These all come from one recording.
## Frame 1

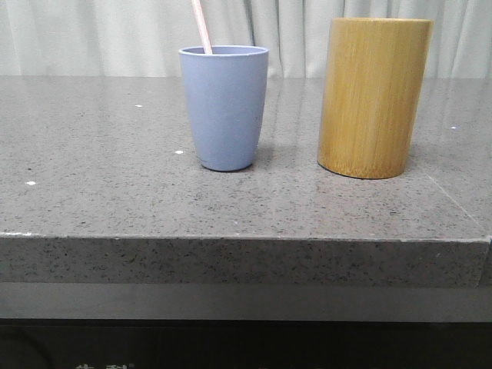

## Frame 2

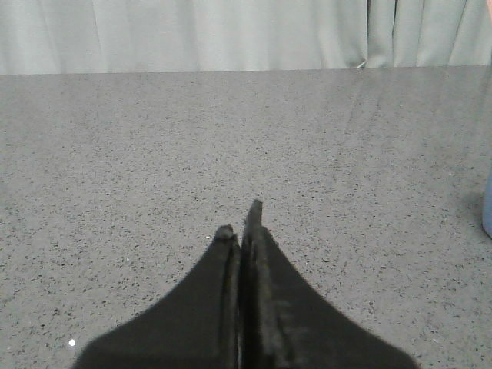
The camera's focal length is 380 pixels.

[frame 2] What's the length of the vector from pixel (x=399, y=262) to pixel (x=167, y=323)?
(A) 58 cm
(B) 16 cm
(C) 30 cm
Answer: C
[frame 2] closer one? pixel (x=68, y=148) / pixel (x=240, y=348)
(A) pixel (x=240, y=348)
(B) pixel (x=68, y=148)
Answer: A
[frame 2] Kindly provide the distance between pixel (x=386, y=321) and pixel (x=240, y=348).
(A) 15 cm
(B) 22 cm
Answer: B
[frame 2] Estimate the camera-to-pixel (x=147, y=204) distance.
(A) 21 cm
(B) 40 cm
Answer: B
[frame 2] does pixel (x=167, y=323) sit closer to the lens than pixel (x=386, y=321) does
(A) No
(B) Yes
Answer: B
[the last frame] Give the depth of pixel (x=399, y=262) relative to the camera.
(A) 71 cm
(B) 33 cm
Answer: B
